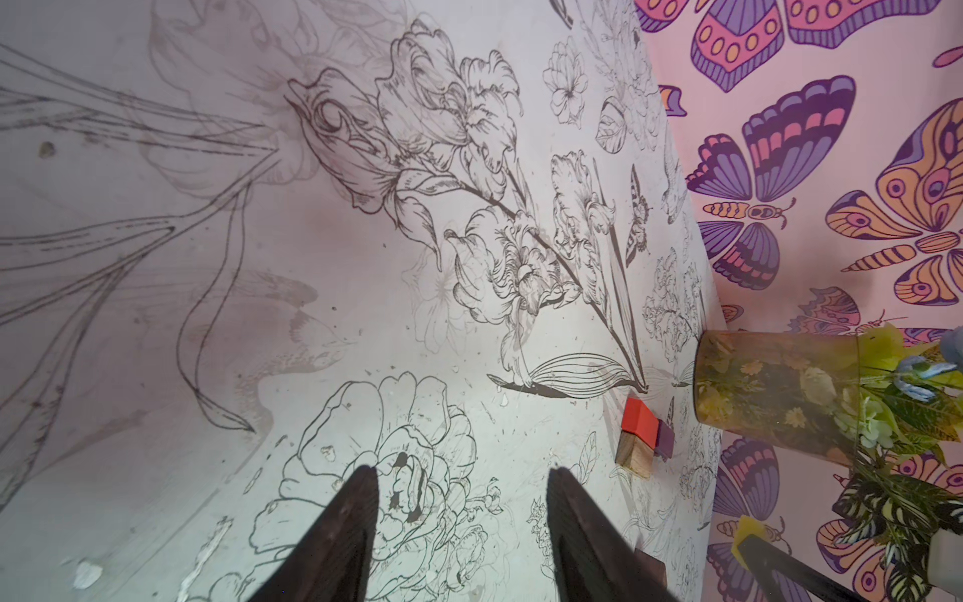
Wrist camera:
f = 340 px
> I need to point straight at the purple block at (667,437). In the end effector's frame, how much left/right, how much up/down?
right: 0.234 m, down: 0.226 m
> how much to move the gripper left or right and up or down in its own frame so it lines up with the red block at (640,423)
right: 0.172 m, down: 0.166 m
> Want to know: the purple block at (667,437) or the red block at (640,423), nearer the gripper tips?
red block
